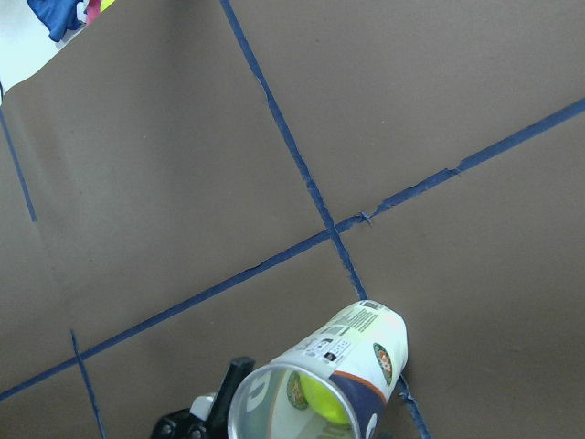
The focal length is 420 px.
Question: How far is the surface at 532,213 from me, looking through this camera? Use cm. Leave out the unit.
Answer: 36.5

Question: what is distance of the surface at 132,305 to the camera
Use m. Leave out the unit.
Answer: 0.540

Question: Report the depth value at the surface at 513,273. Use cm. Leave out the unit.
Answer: 37.0

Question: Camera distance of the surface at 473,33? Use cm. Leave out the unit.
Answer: 38.5

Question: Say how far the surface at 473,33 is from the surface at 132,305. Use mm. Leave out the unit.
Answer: 489

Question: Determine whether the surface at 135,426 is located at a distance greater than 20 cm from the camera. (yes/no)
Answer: Yes.

